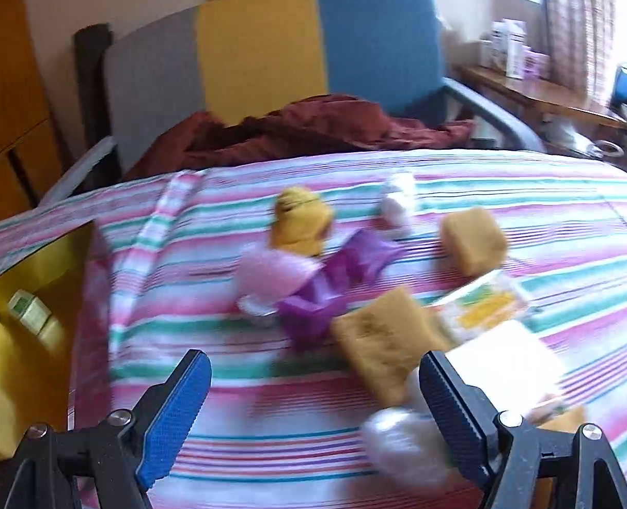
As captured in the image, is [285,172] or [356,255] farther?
[285,172]

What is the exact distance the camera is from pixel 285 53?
0.807 metres

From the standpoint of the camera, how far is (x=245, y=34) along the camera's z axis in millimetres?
775

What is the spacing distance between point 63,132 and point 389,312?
66.40 inches

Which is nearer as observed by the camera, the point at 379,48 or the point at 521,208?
the point at 521,208

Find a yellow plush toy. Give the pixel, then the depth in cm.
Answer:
(301, 220), 26.5 cm

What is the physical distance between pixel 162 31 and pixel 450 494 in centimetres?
121.5

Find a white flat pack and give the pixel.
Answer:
(507, 354)

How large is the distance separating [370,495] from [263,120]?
0.598m

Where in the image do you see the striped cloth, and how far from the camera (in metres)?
(425,505), 0.135 metres

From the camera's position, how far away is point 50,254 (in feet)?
1.012

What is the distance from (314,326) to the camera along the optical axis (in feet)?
0.671

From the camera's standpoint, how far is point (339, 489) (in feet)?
0.493

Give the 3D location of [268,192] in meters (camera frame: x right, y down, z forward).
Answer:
(-0.059, -0.080, 0.405)

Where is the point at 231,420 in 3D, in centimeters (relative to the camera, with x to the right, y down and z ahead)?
(-5.6, 11.3, 19.0)

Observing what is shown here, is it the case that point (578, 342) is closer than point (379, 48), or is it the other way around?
point (578, 342)

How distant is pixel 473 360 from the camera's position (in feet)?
0.486

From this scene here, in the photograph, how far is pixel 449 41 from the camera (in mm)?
999

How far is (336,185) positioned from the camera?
1.319ft

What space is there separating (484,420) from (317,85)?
961 mm

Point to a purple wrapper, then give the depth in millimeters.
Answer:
(342, 276), 221 millimeters
